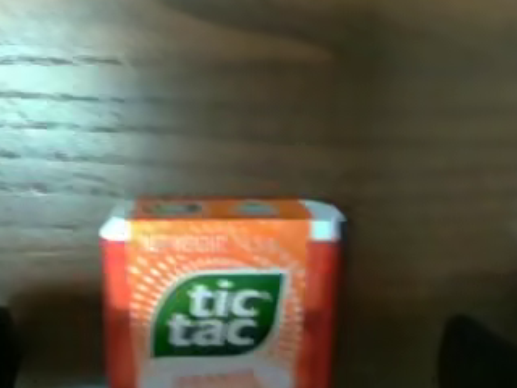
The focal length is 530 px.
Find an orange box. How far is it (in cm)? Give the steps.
Pixel: (222, 264)
Endpoints: (105, 320), (333, 320)
Span in pixels = 333 - 105 = 228 px
True span ≈ 3.7 cm
Depth = focal length · true span / span in pixels = 530 · 3.7 / 228 = 8.6 cm
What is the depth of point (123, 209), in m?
0.092
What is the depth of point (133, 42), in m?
0.093
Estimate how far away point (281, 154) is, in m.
0.098
